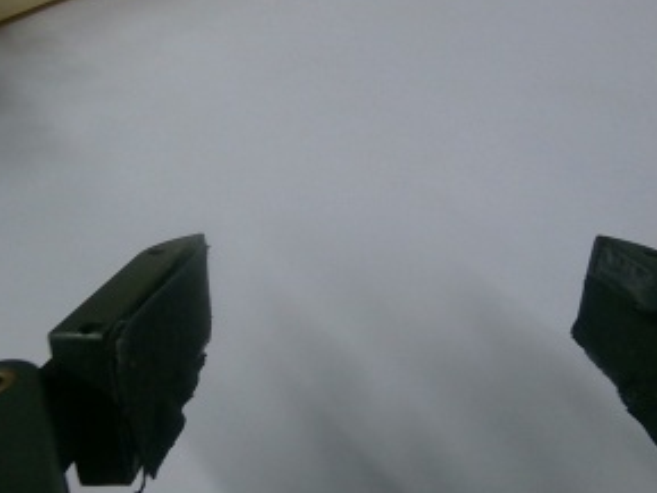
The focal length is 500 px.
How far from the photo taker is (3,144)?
27.5 cm

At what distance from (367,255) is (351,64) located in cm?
14.0

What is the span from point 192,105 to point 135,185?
64 millimetres

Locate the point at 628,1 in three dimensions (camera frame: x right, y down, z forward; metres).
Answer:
(0.193, -0.158, 0.308)

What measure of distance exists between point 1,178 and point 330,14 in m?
0.220

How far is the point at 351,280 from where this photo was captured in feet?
0.657

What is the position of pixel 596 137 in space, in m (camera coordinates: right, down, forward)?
(0.132, -0.054, 0.237)

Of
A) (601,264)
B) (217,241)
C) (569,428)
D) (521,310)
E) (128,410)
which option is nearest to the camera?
(128,410)

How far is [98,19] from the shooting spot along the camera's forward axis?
1.159 feet

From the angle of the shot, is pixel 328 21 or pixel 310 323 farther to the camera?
pixel 328 21

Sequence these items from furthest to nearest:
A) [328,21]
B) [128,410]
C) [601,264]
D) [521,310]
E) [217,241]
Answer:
[328,21]
[217,241]
[521,310]
[601,264]
[128,410]

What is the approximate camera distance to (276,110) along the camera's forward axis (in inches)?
10.70

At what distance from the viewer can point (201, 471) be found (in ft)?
0.528

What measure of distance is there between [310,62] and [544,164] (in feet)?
0.493

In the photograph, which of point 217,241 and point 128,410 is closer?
point 128,410

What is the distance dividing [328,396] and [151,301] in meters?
0.110

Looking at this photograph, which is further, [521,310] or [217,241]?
[217,241]

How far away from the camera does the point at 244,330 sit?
19.1cm

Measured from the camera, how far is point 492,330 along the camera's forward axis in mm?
181

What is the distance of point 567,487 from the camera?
14.8 cm

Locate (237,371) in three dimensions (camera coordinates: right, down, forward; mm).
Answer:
(-33, 45, 181)

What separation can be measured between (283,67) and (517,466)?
24.4 centimetres

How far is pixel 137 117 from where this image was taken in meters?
0.279
